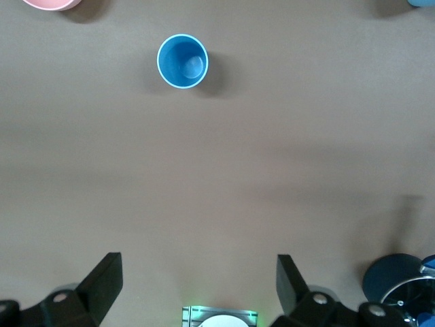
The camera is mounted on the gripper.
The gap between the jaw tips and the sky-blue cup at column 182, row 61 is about 0.419 meters.
